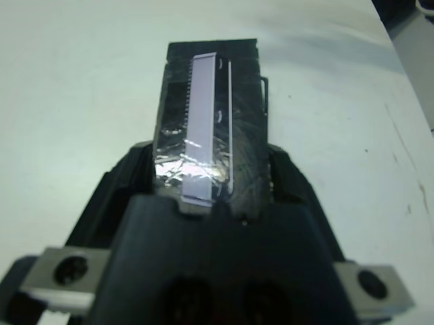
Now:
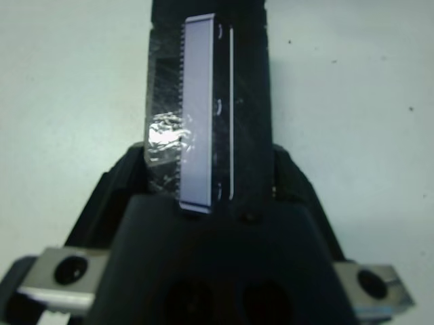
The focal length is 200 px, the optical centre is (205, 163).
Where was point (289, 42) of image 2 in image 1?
[291, 97]
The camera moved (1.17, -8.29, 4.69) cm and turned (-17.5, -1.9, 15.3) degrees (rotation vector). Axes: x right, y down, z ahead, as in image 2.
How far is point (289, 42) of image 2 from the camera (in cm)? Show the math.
Same point in image 1: (291, 97)
Lens distortion: small
With the camera's turn undone = (291, 97) rotated by (17.5, 1.9, -15.3) degrees = (282, -10)
Shift in y = -10 - 42 = -52 px
Pixels from centre = -10 - 163 = -173 px
Depth = (focal length × move down - pixels from centre × move ahead) / shift = (200 × (-8.29) - (-173) × 4.69) / (-52) = (-1658 - (-811.37)) / (-52) = -846.63 / (-52) = 16.3 cm
